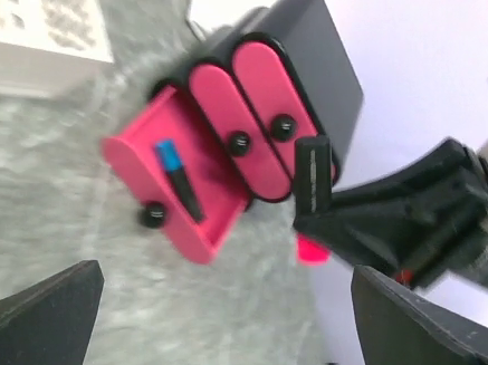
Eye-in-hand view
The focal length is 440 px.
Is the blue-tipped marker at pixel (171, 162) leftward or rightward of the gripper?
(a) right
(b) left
b
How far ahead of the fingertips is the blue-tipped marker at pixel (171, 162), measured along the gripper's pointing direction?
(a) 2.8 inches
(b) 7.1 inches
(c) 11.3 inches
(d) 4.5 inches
c
